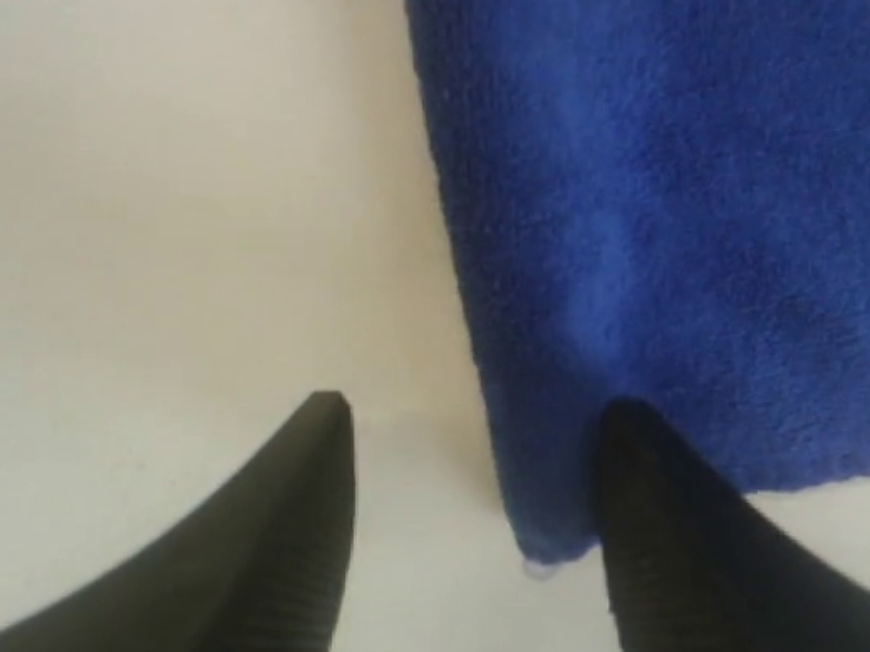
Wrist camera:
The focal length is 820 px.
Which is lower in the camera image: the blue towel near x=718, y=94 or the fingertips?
In the camera image, the fingertips appear lower than the blue towel near x=718, y=94.
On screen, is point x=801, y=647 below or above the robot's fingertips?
In the shot, point x=801, y=647 is below the robot's fingertips.
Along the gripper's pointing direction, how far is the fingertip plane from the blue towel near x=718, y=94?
That'd be 2.4 cm.
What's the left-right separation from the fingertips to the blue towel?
Approximately 3.8 cm to the right.
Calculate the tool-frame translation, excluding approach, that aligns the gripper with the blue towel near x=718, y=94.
It's 3.8 cm to the right and 4.8 cm up in the gripper's frame.
